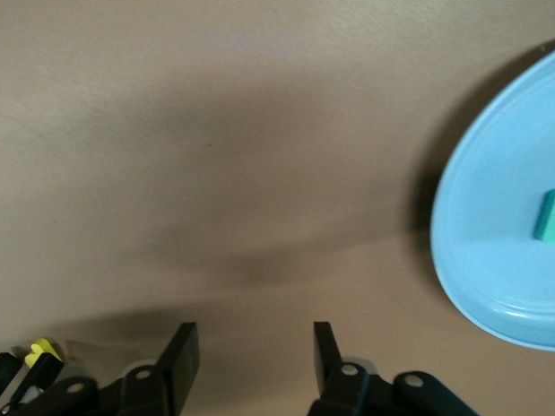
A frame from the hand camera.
measured depth of the blue plate @ column 500, row 263	22.5 cm
direct distance the blue plate @ column 500, row 263–pixel column 200, row 8	23.9 cm
shallower of pixel column 527, row 186 and pixel column 180, row 278	pixel column 527, row 186
pixel column 291, row 29 depth estimate	18.5 cm
distance from camera to pixel column 126, row 214	23.6 cm
range pixel column 527, row 186 to pixel column 129, row 78	24.4 cm
pixel column 129, row 78 vs pixel column 36, row 242 closest	pixel column 129, row 78
